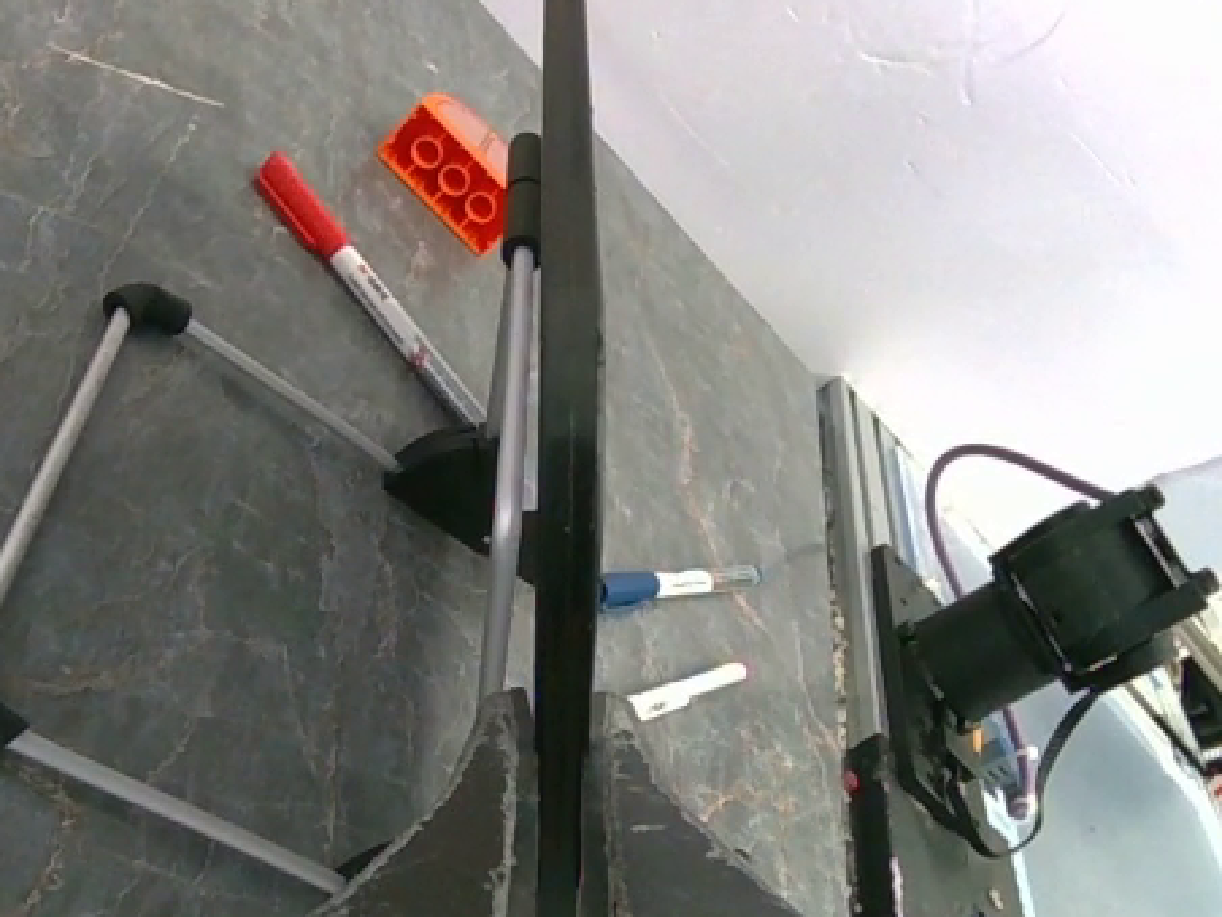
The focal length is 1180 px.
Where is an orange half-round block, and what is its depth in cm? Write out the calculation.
Location: (447, 150)
Edge pixels: (426, 204), (497, 134)
Size in pixels = sqrt((497 - 426)^2 + (204 - 134)^2) = 100 px
Actual size ≈ 4.4 cm
Depth = focal length * actual size / size in pixels = 1180 * 4.4 / 100 = 51.9 cm
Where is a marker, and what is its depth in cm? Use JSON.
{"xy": [312, 223], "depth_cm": 41.4}
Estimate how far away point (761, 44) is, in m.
0.736
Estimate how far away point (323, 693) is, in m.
0.308
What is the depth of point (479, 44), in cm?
67.2
